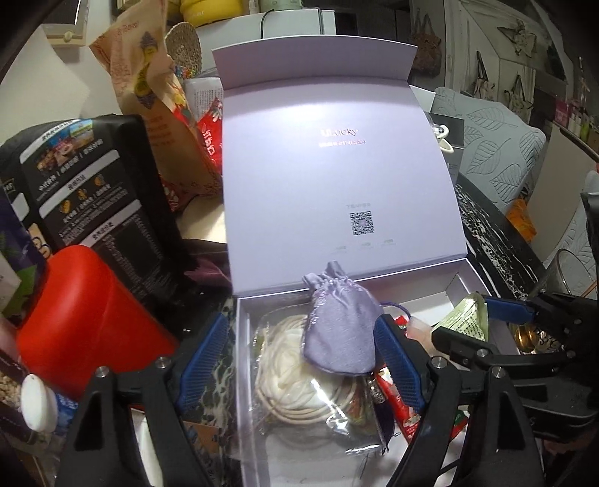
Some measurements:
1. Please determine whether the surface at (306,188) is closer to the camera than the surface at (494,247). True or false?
true
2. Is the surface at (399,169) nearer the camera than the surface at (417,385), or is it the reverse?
the surface at (417,385)
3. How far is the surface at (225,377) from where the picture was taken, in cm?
18.7 centimeters
